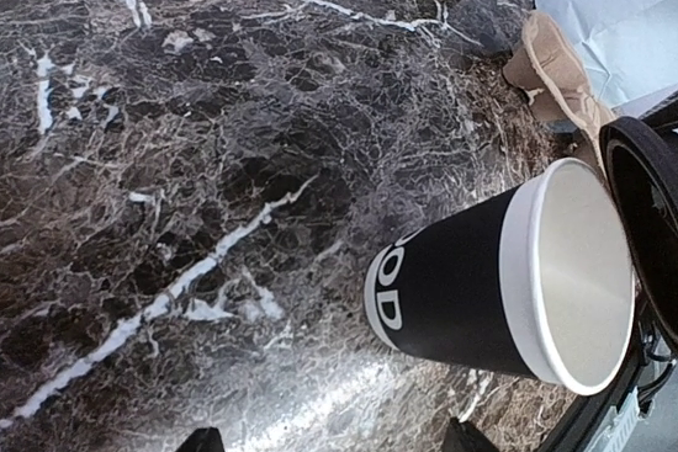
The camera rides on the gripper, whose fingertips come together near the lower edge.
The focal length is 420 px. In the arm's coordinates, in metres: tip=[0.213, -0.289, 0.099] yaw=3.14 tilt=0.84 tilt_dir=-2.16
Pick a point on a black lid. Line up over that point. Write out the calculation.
Black lid: pixel (668, 193)
Going straight down, the gripper lands at: (224, 397)
Gap right in the image ≈ 0.064 m
Gap up in the image ≈ 0.056 m
Image right, in the arm's axes = (cos(yaw), sin(yaw)) = (cos(3.14), sin(3.14)) = (-1.000, 0.002)
Image up, in the arm's axes = (-sin(yaw), cos(yaw)) = (-0.002, -1.000)
Move = gap right * image right + gap up * image up = 0.064 * (-1.000, 0.002) + 0.056 * (-0.002, -1.000) = (-0.064, -0.056) m
Target = tip + move = (0.213, -0.289) + (-0.064, -0.056) = (0.149, -0.345) m
Length of the move = sqrt((-0.064)^2 + (-0.056)^2) = 0.085 m
Lined up before moving (within 0.02 m)? 0.085 >= 0.02, so no
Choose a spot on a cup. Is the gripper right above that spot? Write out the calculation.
Cup: pixel (517, 283)
Going straight down, the gripper lands at: (224, 397)
Gap right in the image ≈ 0.056 m
Gap up in the image ≈ 0.040 m
Image right, in the arm's axes = (cos(yaw), sin(yaw)) = (cos(3.14), sin(3.14)) = (-1.000, 0.002)
Image up, in the arm's axes = (-sin(yaw), cos(yaw)) = (-0.002, -1.000)
Move = gap right * image right + gap up * image up = 0.056 * (-1.000, 0.002) + 0.040 * (-0.002, -1.000) = (-0.056, -0.040) m
Target = tip + move = (0.213, -0.289) + (-0.056, -0.040) = (0.157, -0.329) m
Length of the move = sqrt((-0.056)^2 + (-0.040)^2) = 0.069 m
Lined up (within 0.02 m)? 0.069 >= 0.02, so no
